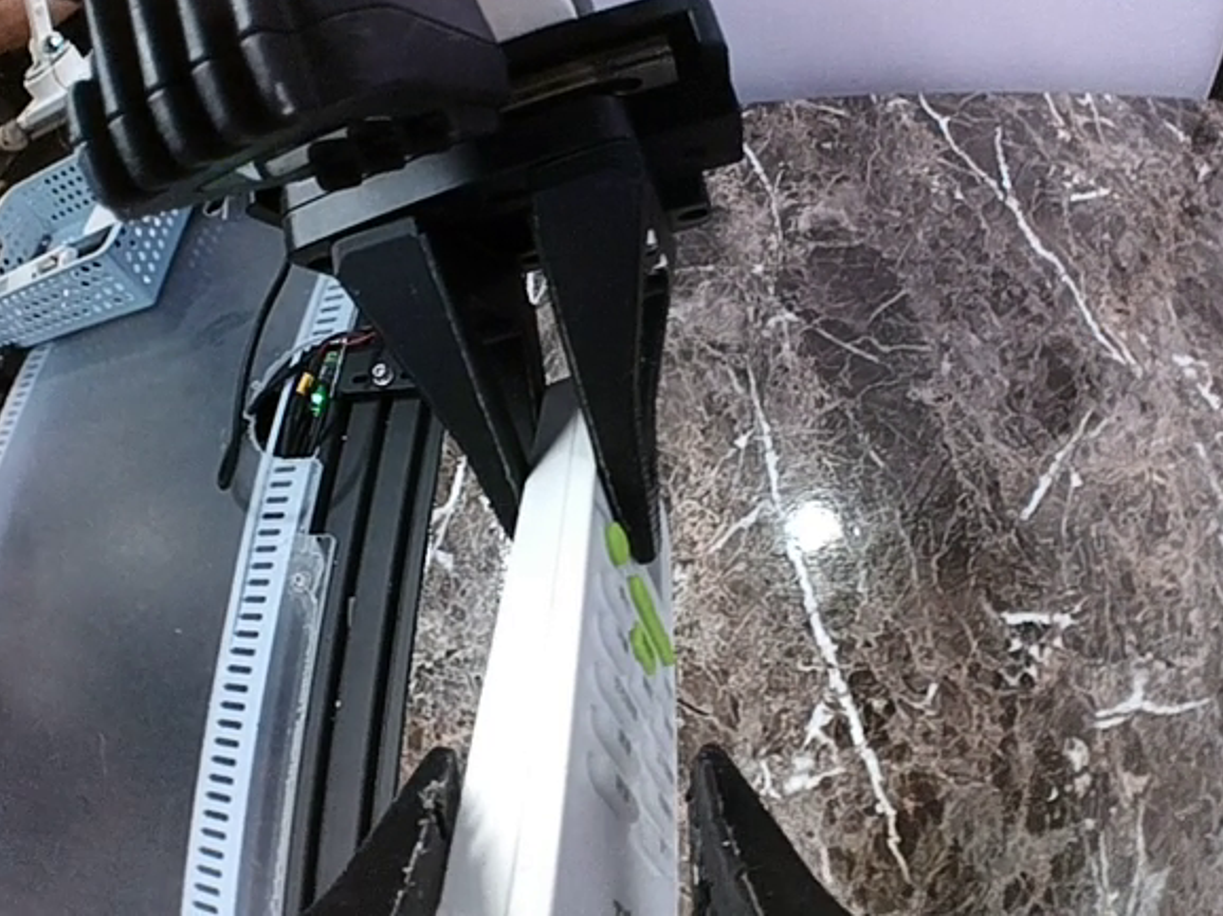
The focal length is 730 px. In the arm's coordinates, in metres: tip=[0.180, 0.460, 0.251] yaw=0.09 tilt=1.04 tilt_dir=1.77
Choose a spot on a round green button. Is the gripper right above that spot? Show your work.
Round green button: at (618, 544)
Going straight down, the gripper lands at: (575, 778)
Error right in the picture ≈ 0.005 m
Error up in the picture ≈ 0.044 m
Picture right, in the arm's axes = (cos(yaw), sin(yaw)) = (cos(0.09), sin(0.09)) = (0.996, 0.090)
Picture up, in the arm's axes = (-sin(yaw), cos(yaw)) = (-0.090, 0.996)
Move = error right × picture right + error up × picture up = 0.005 × (0.996, 0.090) + 0.044 × (-0.090, 0.996) = (0.001, 0.044) m
New position = tip + move = (0.180, 0.460) + (0.001, 0.044) = (0.181, 0.504) m
Length of the move = √(0.001² + 0.044²) = 0.044 m
Lined up (within 0.02 m)? 0.044 ≥ 0.02, so no
